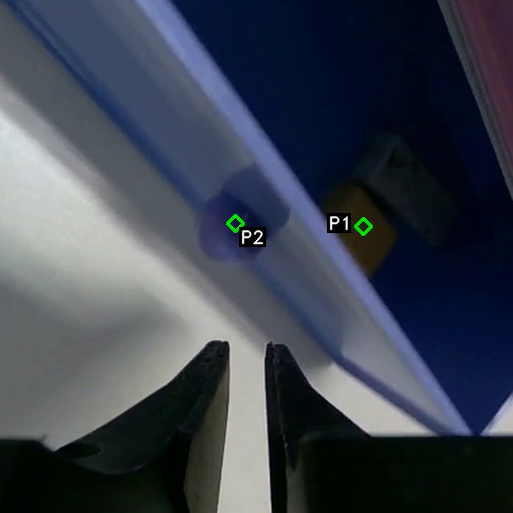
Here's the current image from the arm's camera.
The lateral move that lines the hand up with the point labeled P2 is 0.2 centimetres left.
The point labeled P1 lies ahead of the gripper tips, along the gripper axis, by 6.5 centimetres.
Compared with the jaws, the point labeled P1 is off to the right.
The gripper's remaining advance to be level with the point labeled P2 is 1.7 centimetres.
